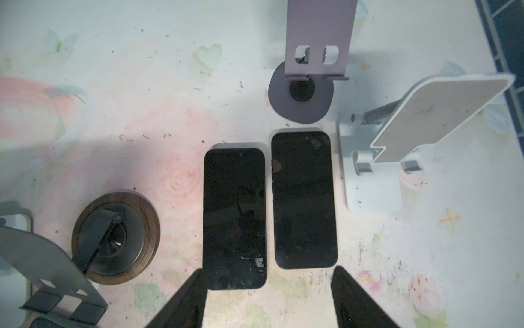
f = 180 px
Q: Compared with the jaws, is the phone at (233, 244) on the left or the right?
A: Left, I think.
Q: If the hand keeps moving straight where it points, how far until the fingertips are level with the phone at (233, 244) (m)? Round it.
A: I'd say 0.09 m.
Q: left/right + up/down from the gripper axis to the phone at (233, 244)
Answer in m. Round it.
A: It's 0.04 m left and 0.08 m down in the gripper's frame.
